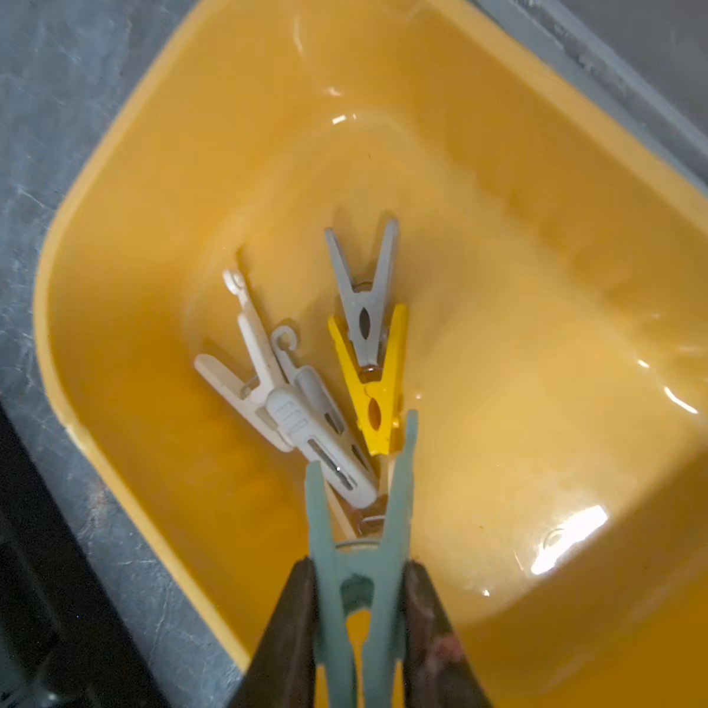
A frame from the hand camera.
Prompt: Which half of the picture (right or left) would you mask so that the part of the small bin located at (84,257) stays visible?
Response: right

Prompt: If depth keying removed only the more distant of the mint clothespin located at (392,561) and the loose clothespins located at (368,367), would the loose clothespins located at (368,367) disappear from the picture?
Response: yes

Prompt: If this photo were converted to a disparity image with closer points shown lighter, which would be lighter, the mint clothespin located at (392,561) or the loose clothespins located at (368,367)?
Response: the mint clothespin

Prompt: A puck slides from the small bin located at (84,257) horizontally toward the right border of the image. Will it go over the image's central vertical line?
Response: yes

